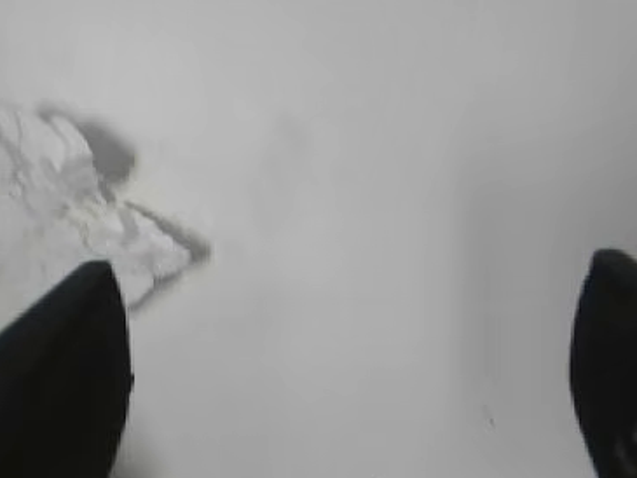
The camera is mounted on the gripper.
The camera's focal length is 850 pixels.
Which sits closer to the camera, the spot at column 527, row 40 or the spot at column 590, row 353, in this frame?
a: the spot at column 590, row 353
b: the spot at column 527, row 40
a
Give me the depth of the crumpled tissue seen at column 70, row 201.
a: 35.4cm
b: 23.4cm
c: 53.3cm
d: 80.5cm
a
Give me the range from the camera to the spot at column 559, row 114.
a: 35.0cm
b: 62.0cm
a
